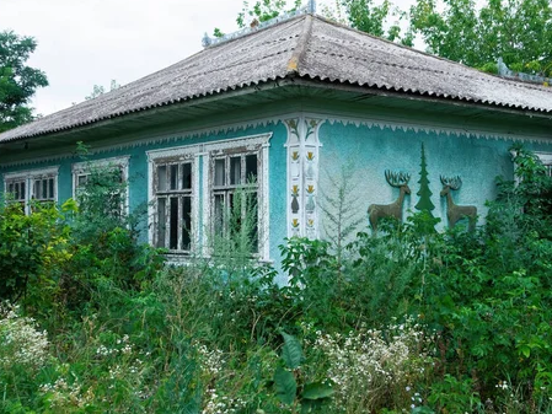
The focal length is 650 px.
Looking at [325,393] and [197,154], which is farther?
[197,154]

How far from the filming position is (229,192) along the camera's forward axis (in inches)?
312

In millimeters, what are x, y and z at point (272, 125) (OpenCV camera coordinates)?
(-42, -921, 7406)

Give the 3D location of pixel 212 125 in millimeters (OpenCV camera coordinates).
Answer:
(-803, -1020, 8200)

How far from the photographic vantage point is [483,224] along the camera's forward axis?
896cm

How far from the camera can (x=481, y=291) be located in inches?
233

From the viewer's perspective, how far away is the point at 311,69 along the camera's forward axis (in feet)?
21.6

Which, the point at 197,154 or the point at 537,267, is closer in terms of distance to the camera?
the point at 537,267

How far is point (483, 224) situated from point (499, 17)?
1776cm

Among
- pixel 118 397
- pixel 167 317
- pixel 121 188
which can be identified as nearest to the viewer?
pixel 118 397

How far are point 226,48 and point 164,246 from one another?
14.3 feet

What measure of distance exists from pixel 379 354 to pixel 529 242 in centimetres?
355

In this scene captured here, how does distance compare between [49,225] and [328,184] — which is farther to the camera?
[328,184]

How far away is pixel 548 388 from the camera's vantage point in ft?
12.9

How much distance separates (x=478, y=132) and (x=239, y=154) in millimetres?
3373

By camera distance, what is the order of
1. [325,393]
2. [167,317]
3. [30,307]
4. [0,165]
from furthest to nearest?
[0,165], [30,307], [167,317], [325,393]

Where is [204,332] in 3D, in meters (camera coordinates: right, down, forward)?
(-0.48, 0.85, 4.45)

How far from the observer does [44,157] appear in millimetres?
11968

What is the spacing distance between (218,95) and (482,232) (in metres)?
3.75

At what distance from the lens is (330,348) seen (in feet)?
13.8

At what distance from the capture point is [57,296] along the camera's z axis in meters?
6.58

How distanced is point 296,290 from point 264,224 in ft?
7.29

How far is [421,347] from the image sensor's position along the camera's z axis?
445 cm
